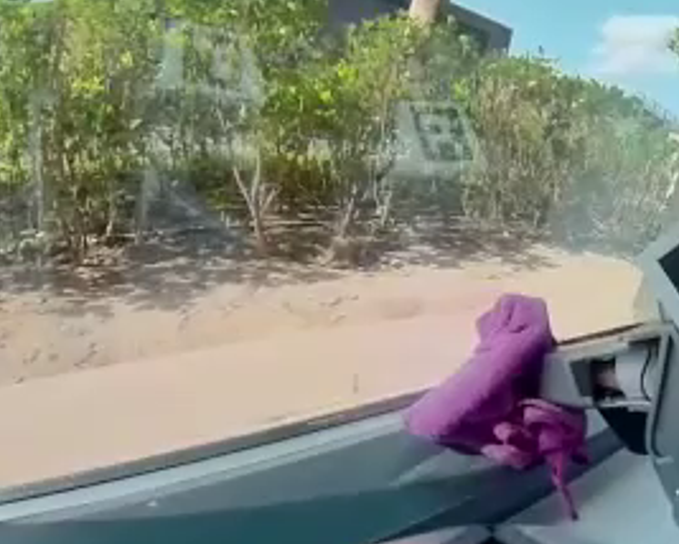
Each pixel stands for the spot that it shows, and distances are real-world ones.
Question: Could you work out the distance between pixel (431, 308) and pixel (629, 354)? Use a full sentence.
Answer: Pixel (431, 308) and pixel (629, 354) are 69.3 centimetres apart.

Question: Give the pixel coordinates of the cloth.
Answer: (494, 385)

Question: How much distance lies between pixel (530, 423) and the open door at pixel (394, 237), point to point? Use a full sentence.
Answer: There isn't an open door in this view.

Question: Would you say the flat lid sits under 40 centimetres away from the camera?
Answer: I can't answer that: there isn't a flat lid in the photo.

